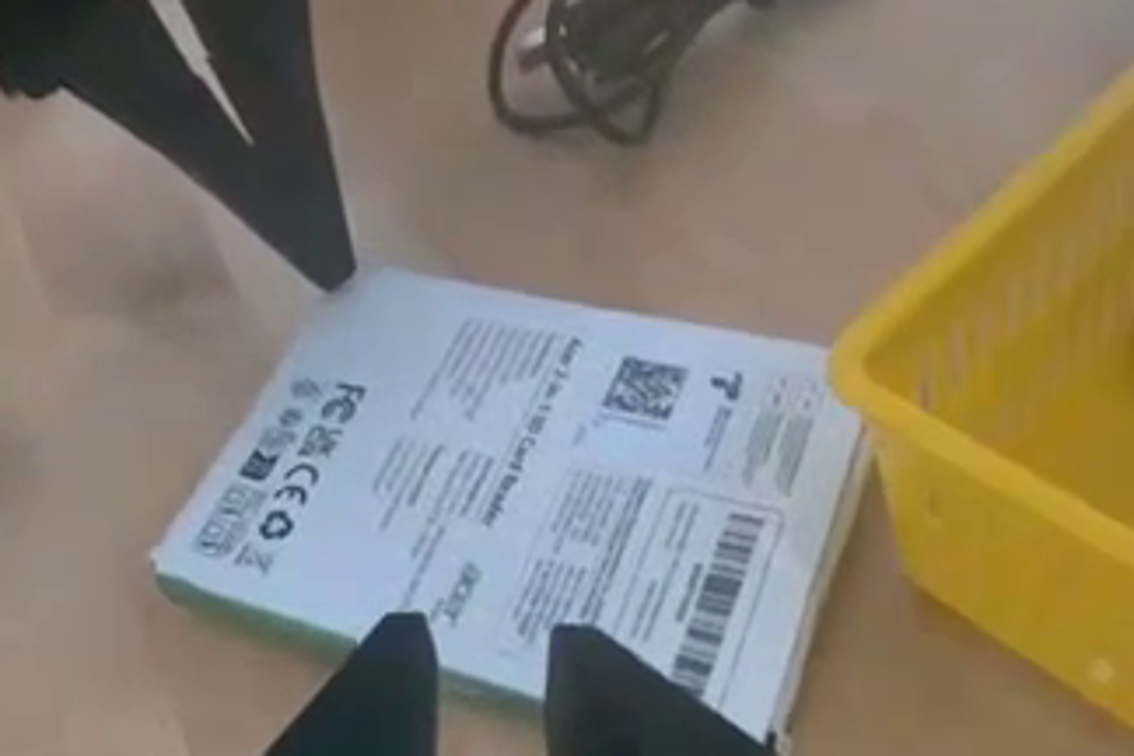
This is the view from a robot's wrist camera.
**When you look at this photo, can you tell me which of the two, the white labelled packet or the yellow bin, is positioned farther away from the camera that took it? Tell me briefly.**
The white labelled packet is the more distant one.

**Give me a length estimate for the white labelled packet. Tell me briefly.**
It's about 0.120 m long.

